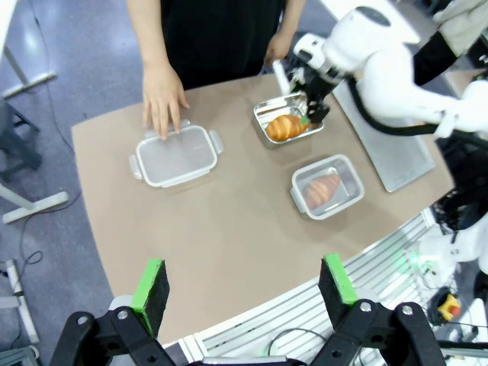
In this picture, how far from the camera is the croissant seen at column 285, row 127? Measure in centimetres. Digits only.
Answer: 71.3
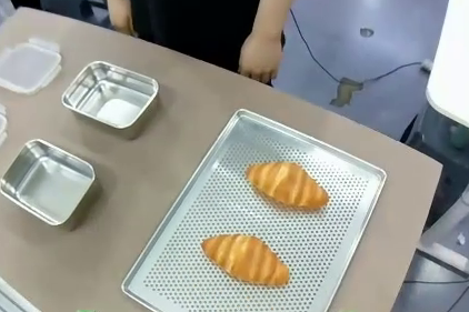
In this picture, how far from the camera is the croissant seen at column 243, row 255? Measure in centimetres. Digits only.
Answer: 60.1
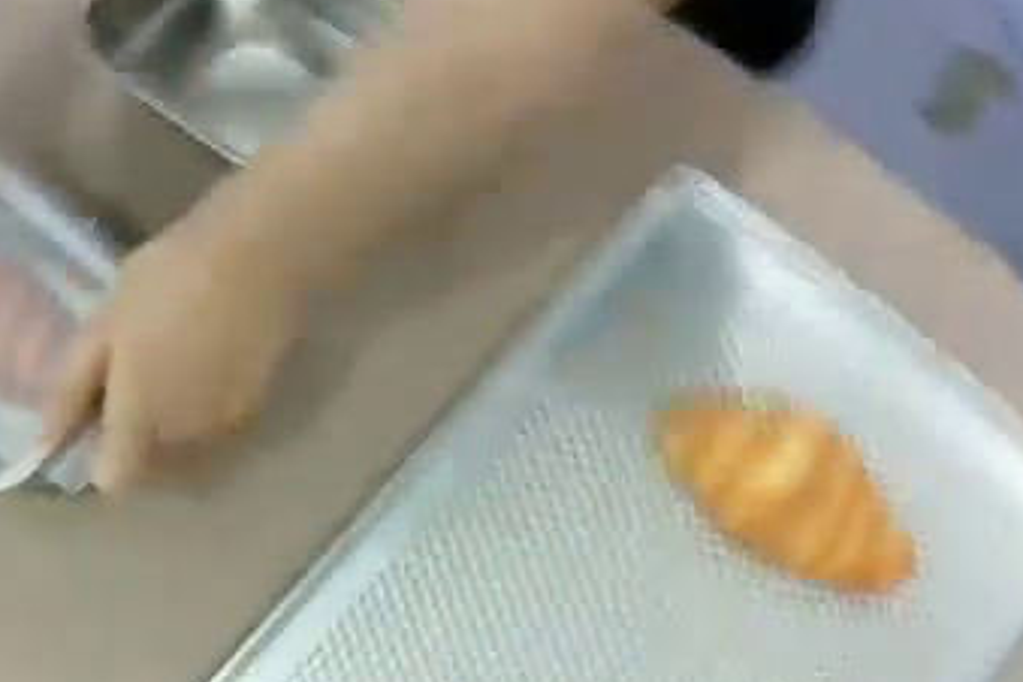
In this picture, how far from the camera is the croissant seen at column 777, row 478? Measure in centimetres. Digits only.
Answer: 48.7
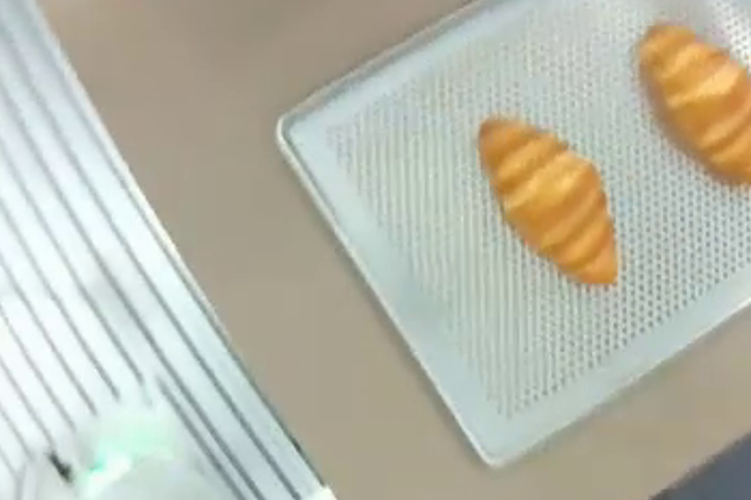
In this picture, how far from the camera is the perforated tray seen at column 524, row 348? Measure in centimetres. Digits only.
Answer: 57.8
